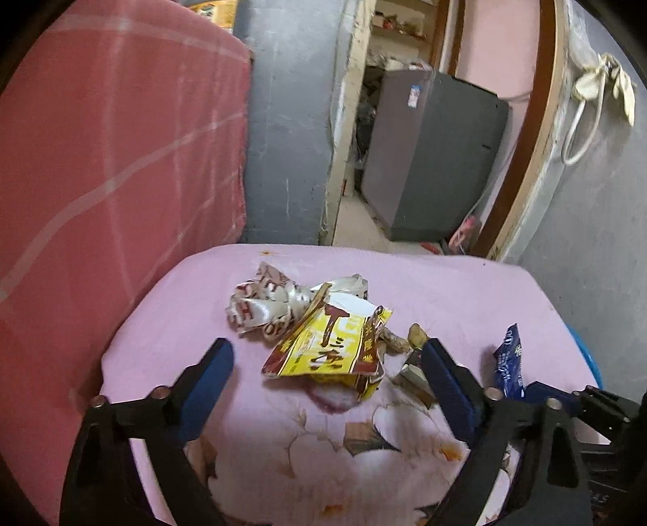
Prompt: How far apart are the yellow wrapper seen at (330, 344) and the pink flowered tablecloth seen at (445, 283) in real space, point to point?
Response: 16 centimeters

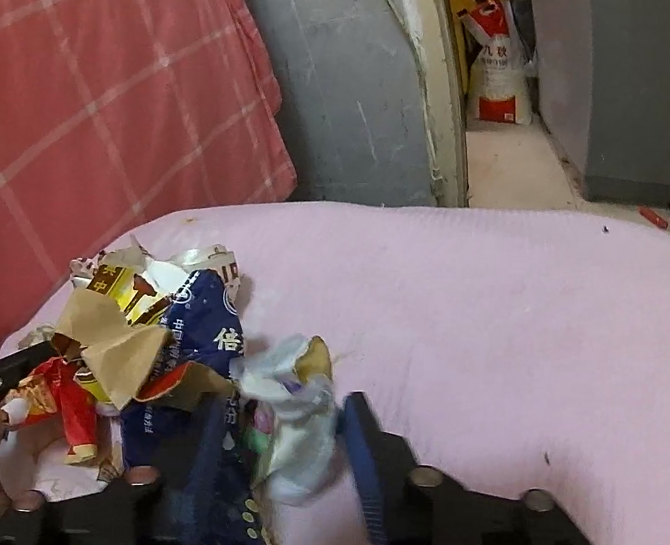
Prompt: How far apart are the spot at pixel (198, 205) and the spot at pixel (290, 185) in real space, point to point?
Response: 19 centimeters

